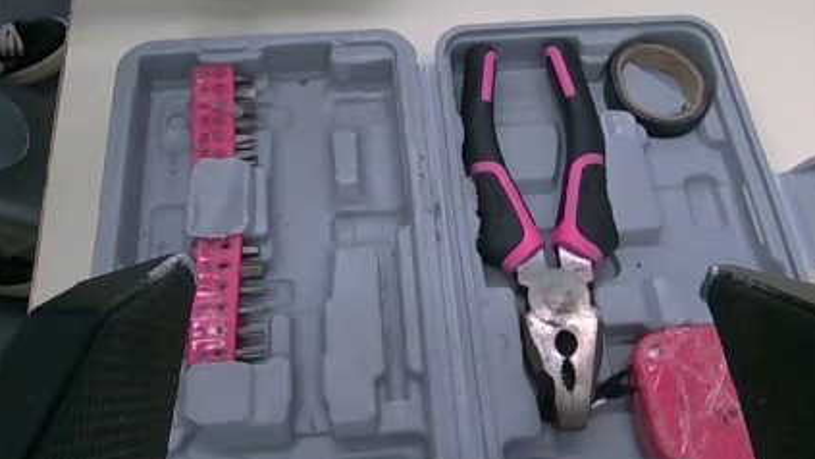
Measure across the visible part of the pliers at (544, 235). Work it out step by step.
Real span ≈ 5.0 cm
Opposite edges: (477, 245), (615, 225)
Apparent span = sqrt((615 - 477)^2 + (245 - 225)^2) = 139 px
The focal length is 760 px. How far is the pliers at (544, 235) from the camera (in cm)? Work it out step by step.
Distance = focal length * real span / apparent span = 760 * 5.0 / 139 = 27.3 cm
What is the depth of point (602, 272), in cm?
27.6
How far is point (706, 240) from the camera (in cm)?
28.6
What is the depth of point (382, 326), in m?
0.26
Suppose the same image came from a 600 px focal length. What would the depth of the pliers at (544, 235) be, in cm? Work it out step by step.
Distance = focal length * real span / apparent span = 600 * 5.0 / 139 = 21.6 cm
